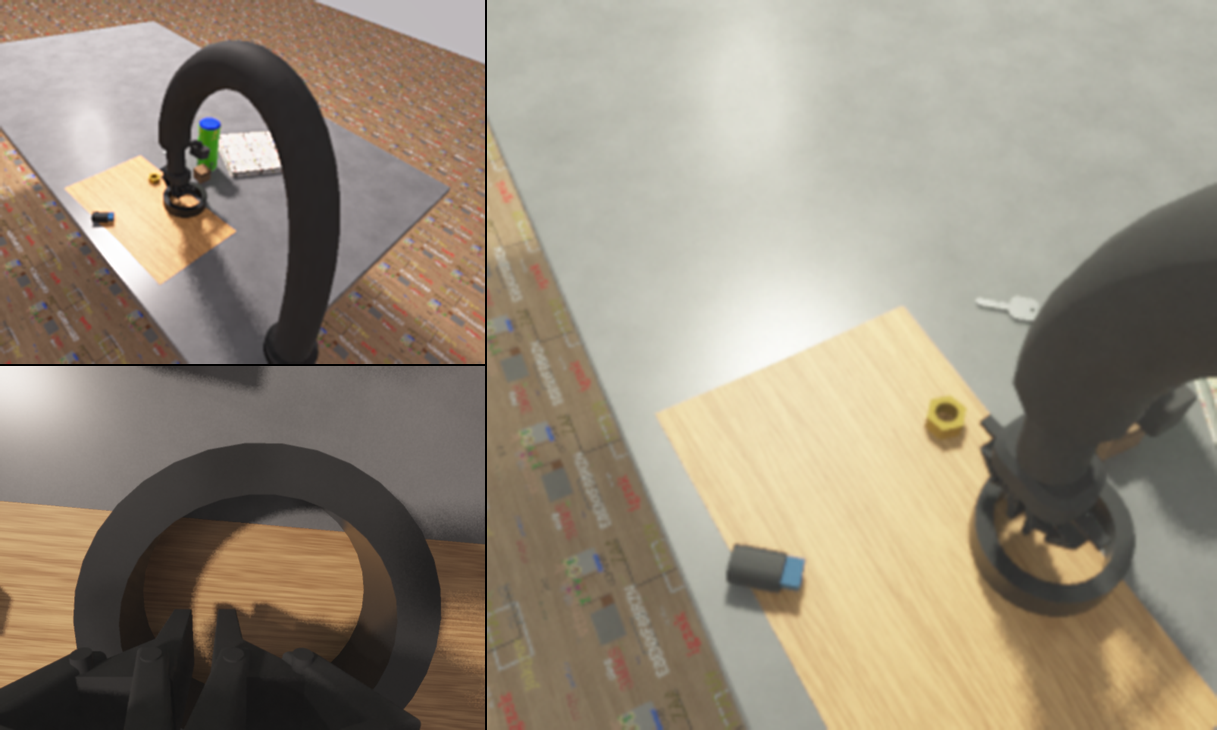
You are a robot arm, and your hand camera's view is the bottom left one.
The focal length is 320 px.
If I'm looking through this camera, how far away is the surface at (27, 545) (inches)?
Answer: Approximately 4.1 in.
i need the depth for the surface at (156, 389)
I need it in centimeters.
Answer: Approximately 9.6 cm.
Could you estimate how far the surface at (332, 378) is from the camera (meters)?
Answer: Approximately 0.096 m.
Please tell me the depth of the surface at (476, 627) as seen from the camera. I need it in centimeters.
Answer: Approximately 11.7 cm.
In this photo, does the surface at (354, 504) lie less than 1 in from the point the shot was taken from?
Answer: No.
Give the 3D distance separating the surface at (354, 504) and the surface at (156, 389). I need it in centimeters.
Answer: Approximately 6.6 cm.
